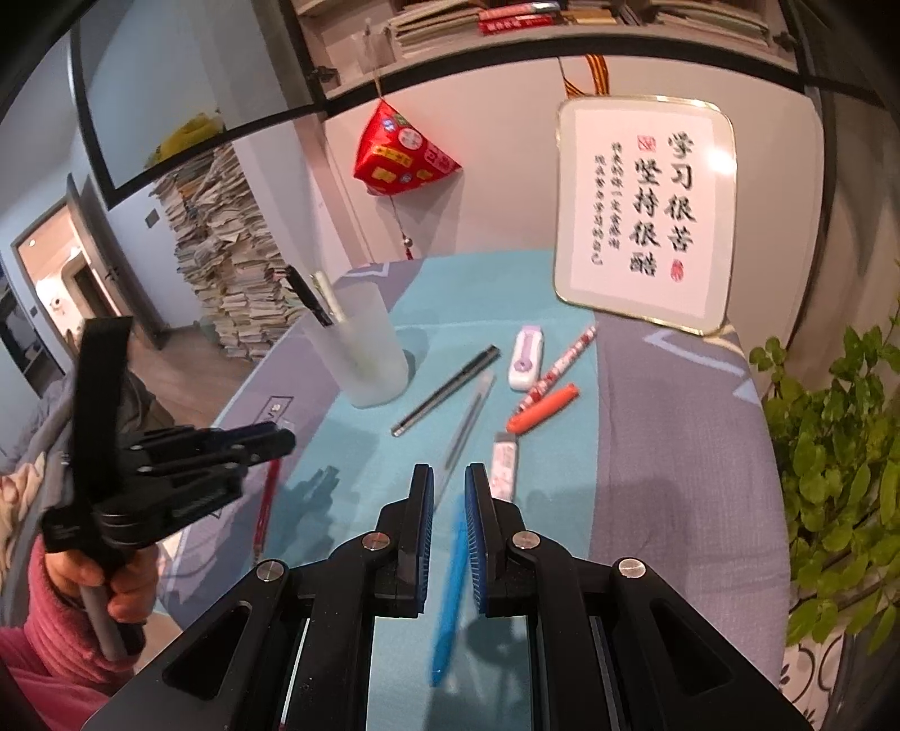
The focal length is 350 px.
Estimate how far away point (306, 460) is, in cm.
29.4
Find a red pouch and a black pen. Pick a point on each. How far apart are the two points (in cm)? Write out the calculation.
Red pouch: at (395, 161), depth ≈ 50.6 cm
Black pen: at (492, 353), depth ≈ 32.2 cm
Offset across the image ≈ 38.2 cm
Depth offset = 50.6 - 32.2 = 18.4 cm
Total distance = √(offset across the image² + depth offset²) = √(38.2² + 18.4²) = 42.4 cm
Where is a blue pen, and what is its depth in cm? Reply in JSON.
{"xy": [451, 605], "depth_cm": 17.9}
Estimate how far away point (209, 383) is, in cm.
157.1
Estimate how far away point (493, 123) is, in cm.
50.1
